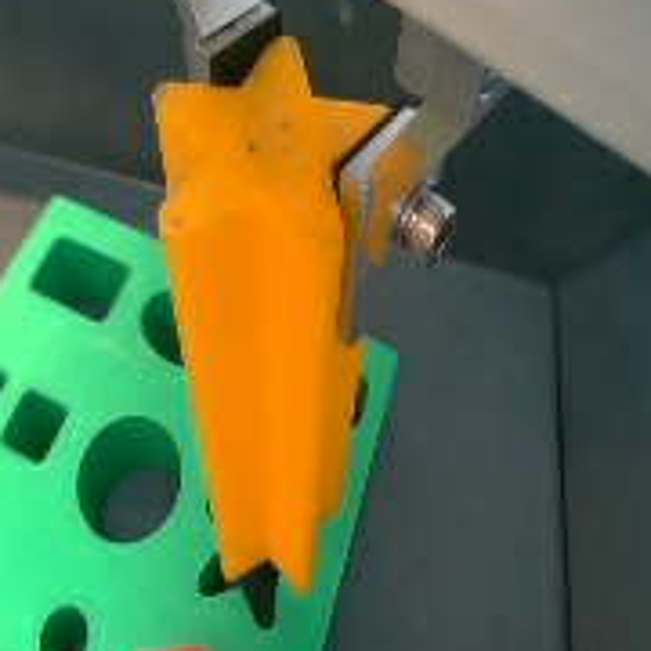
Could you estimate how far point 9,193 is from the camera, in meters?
~0.409 m.
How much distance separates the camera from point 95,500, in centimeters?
~30.0 cm.
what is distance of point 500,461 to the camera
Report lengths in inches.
~14.2 in.
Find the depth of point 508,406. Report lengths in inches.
~14.9 in.
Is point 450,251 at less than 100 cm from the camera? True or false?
True.
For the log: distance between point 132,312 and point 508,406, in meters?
~0.242 m.
